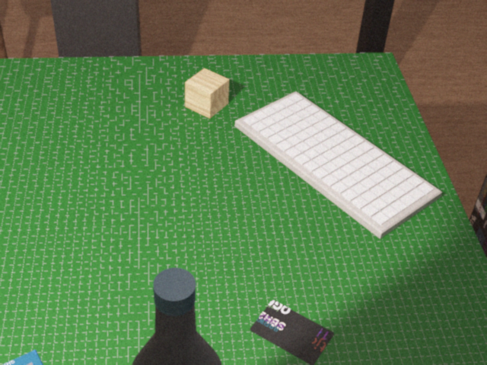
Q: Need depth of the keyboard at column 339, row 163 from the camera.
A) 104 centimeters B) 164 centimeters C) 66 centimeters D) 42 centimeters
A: A) 104 centimeters
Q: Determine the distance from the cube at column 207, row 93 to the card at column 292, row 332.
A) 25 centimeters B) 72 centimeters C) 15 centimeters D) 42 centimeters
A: D) 42 centimeters
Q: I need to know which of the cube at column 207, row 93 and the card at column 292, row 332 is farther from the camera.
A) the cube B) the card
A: A) the cube
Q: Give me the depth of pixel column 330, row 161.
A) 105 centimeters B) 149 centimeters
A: A) 105 centimeters
